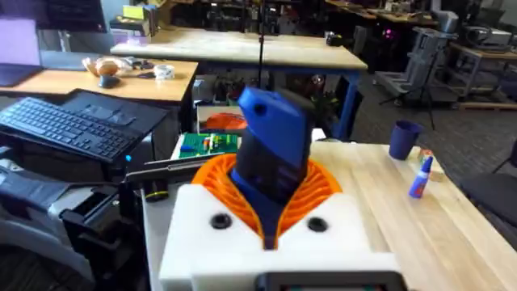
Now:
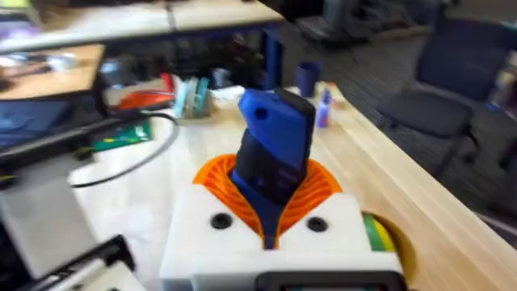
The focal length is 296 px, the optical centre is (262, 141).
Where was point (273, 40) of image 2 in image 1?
[351, 88]
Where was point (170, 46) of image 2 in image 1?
[252, 74]
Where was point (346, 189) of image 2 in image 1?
[443, 277]
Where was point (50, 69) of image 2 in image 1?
[154, 76]
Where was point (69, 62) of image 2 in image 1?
[170, 73]
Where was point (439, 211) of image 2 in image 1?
out of view
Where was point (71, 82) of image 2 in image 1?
[167, 91]
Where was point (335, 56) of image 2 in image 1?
[411, 115]
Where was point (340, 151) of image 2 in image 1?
[435, 229]
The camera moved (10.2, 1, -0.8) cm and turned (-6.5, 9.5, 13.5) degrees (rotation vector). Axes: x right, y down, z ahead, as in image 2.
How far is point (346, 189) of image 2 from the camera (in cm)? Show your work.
In image 1: (443, 277)
Lens distortion: small
With the camera's turn undone = (443, 277) rotated by (6.5, -9.5, -13.5) degrees = (396, 194)
Disparity in x = 396 - 346 = 50 px
Pixels from centre = 396 - 262 = 134 px
Depth = (focal length × move right - pixels from centre × move ahead) / disparity = (296 × 10.2 - 134 × (-0.8)) / 50 = (3019.2 - (-107.2)) / 50 = 3126.4 / 50 = 62.5 cm
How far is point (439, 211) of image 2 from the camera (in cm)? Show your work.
In image 1: out of view, so can't triangulate
Depth by eye ≈ 57.1 cm
